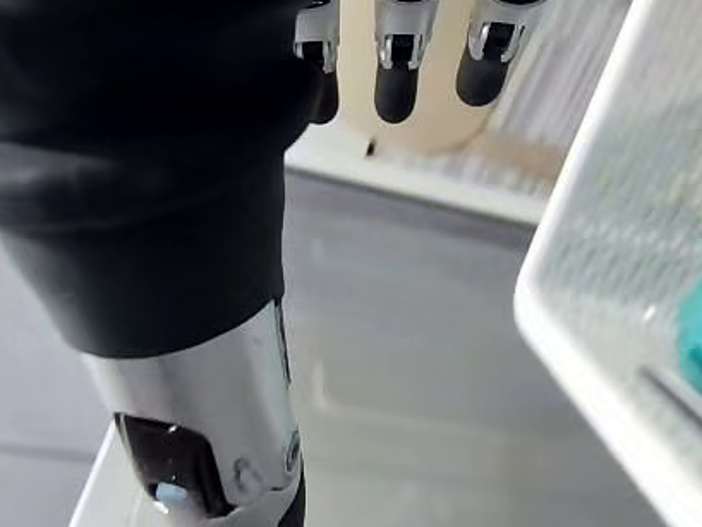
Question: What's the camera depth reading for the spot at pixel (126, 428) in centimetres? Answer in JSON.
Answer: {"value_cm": 7.9}

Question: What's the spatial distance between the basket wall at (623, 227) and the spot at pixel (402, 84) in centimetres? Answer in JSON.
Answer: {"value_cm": 20.2}

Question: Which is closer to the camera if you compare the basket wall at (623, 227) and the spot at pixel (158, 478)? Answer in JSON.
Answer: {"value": "spot at pixel (158, 478)"}

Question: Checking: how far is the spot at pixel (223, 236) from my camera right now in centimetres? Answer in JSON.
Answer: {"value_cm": 6.3}

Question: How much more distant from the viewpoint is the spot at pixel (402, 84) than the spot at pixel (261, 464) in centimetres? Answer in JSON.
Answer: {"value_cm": 8.4}

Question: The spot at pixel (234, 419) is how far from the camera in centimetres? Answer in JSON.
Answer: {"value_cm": 8.4}

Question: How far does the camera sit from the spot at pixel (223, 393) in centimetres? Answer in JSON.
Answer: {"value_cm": 8.1}

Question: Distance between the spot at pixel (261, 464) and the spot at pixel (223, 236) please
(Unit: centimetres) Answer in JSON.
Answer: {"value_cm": 4.9}

